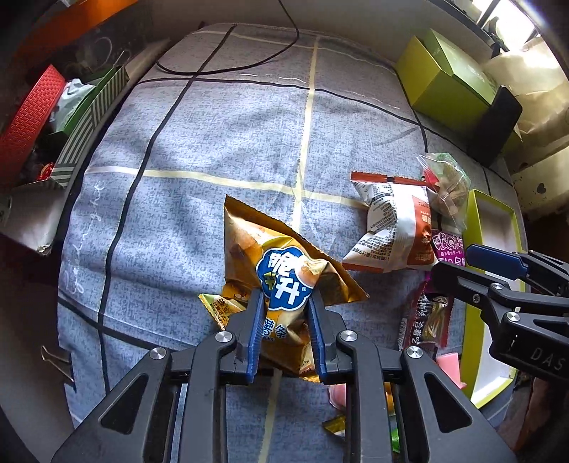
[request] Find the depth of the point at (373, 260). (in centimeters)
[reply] It's roughly 15.5 cm from the lens.
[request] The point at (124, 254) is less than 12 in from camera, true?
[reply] Yep
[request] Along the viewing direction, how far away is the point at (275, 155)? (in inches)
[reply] 7.8 in or so.
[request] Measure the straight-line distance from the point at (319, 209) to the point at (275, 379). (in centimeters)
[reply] Approximately 15.1 cm.
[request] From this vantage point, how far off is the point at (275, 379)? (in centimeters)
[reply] Roughly 15.1 cm.
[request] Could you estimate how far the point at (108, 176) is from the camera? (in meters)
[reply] 0.172 m, roughly.
